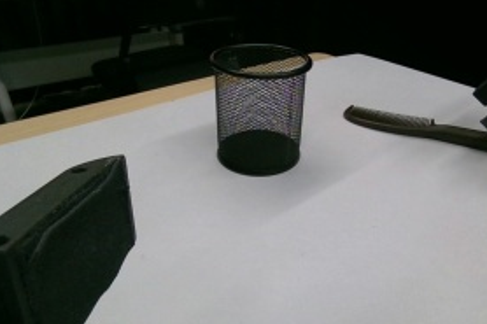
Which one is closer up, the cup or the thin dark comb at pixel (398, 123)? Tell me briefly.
The cup is closest.
